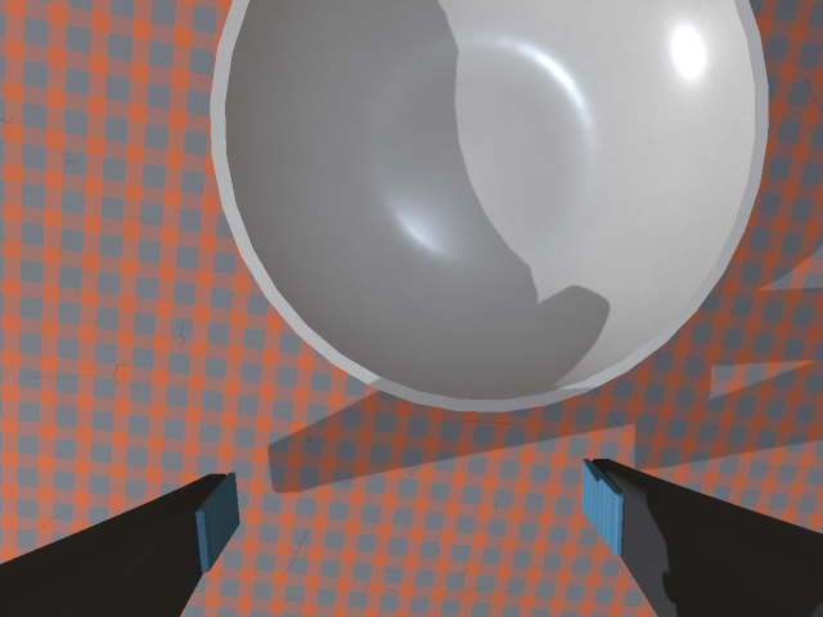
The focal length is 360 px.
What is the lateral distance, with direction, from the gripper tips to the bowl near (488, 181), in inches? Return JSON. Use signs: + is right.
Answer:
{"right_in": 0.9}
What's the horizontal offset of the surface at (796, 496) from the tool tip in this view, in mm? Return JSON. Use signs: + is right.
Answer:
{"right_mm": 134}
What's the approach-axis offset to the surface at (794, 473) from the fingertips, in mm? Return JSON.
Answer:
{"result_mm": 12}
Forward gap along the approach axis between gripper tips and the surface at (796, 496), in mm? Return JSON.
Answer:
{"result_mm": 12}
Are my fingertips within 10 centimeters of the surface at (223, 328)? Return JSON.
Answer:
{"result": true}
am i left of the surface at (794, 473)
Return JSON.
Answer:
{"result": true}
